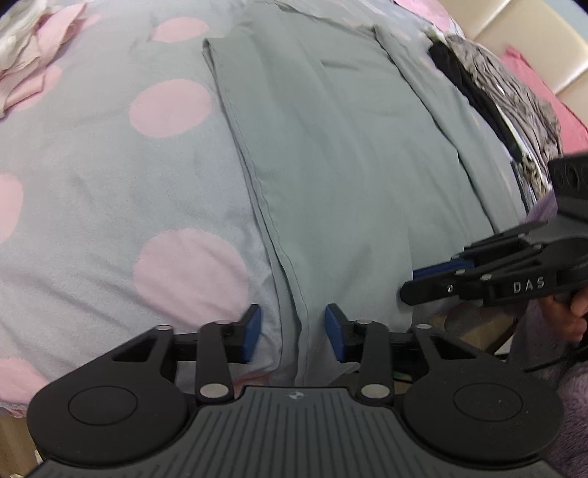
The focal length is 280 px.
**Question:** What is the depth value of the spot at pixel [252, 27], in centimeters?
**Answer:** 25.1cm

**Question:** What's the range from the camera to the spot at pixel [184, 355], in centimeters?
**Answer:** 9.1cm

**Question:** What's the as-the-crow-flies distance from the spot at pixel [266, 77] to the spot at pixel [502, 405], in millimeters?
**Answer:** 284mm

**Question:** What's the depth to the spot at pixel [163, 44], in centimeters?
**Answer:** 21.1cm

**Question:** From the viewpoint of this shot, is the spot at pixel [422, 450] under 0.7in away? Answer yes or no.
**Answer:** no

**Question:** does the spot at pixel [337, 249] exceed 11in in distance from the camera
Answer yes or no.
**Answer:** no

